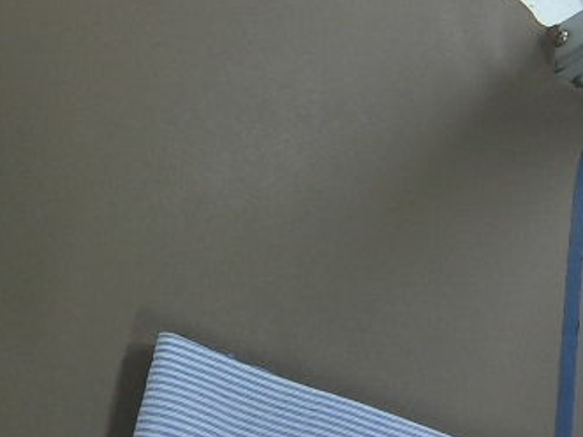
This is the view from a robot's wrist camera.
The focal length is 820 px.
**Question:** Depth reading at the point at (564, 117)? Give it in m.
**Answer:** 0.447

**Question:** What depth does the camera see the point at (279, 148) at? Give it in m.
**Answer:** 0.338

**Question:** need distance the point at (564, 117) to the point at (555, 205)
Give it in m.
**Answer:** 0.054

